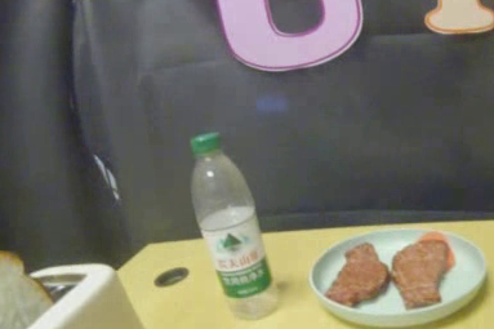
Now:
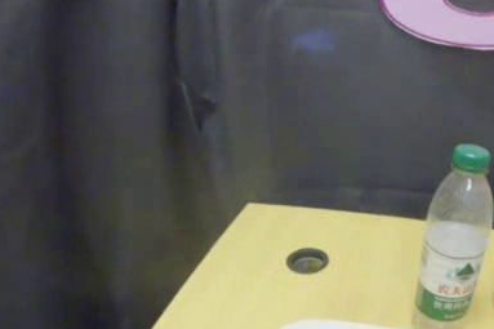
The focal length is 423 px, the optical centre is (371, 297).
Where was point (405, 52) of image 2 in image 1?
[257, 86]
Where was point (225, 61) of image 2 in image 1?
[114, 126]
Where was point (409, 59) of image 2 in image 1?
[262, 92]
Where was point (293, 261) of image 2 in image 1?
[160, 279]
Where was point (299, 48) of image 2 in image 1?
[168, 103]
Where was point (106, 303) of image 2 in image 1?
out of view
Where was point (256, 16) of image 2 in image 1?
[131, 84]
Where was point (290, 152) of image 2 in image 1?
[181, 194]
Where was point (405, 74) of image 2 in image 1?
[255, 104]
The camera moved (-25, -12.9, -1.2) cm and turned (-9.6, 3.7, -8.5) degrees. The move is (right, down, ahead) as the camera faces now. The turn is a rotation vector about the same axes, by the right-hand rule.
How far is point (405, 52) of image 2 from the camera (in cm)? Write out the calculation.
In image 1: (257, 86)
Lens distortion: too large to triangulate
Depth by eye ≈ 59.6 cm
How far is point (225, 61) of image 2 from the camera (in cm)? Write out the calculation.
In image 1: (114, 126)
Lens distortion: too large to triangulate
Depth by eye ≈ 58.7 cm
